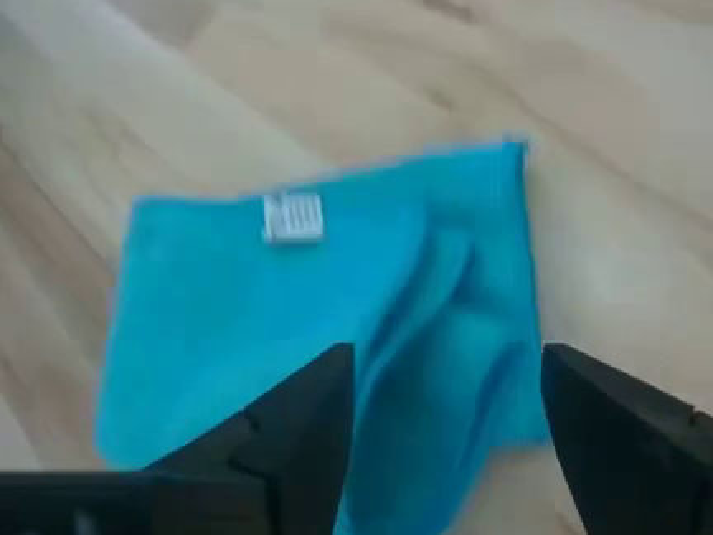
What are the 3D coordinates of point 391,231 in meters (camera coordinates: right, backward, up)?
(0.012, -0.169, 0.011)

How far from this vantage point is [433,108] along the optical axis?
0.207 metres

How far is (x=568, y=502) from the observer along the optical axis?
149 mm

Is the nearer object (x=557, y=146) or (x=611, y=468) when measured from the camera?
(x=611, y=468)

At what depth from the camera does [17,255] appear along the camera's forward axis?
0.931ft

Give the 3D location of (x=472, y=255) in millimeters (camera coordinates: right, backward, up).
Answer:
(36, -165, 4)

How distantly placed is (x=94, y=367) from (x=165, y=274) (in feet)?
0.249

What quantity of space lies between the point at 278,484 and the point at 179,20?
285mm

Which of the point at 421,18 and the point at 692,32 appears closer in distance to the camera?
the point at 692,32

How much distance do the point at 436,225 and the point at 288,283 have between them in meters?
0.052

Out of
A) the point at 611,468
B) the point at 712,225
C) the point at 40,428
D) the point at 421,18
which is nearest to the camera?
the point at 611,468

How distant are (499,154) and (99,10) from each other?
0.268 m

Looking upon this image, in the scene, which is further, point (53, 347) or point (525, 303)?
point (53, 347)

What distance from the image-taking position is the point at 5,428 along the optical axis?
9.90 inches

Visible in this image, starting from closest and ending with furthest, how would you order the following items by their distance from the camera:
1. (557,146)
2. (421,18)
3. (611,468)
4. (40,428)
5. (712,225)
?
(611,468)
(712,225)
(557,146)
(421,18)
(40,428)

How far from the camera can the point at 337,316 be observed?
165 mm

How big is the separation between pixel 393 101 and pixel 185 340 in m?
0.121

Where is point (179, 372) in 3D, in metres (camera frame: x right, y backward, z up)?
(-0.058, -0.182, -0.035)

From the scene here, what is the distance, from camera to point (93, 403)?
23.5 cm

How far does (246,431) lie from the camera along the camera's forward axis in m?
0.069

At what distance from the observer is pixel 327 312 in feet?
0.550

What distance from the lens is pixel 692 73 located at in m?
0.169

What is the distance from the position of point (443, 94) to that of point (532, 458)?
0.135 m
